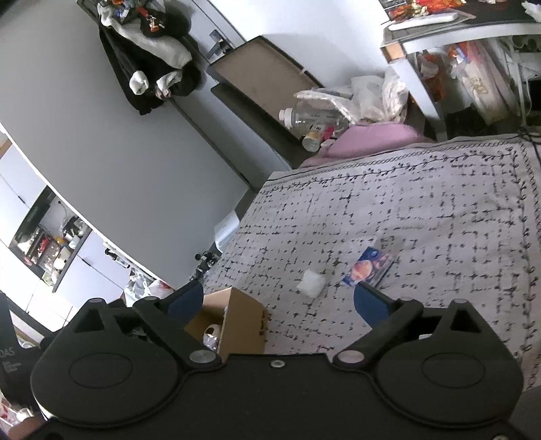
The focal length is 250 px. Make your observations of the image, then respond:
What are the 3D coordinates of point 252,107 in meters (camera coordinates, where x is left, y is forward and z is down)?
(0.082, 0.742, -0.367)

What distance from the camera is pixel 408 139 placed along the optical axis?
497mm

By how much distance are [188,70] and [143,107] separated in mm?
346

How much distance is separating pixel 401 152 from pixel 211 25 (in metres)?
0.991

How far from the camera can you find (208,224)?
1600mm

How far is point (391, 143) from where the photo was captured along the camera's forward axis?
52.7cm

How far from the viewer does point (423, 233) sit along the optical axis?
1.093 ft

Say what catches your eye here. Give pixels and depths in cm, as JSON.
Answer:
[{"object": "packet", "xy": [368, 267], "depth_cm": 34.4}]

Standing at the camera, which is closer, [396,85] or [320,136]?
[396,85]

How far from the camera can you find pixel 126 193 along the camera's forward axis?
122.5cm

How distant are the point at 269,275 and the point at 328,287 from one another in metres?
0.150

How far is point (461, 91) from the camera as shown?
61.5cm

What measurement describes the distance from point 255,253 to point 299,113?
1.492 ft

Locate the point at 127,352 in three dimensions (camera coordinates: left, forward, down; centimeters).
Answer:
(3.9, 5.1, 3.4)

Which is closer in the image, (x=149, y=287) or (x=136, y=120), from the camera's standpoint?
(x=136, y=120)

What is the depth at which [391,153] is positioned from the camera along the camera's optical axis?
1.581 ft

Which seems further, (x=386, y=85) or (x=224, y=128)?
(x=224, y=128)

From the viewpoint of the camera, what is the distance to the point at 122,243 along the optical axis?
1.210 meters
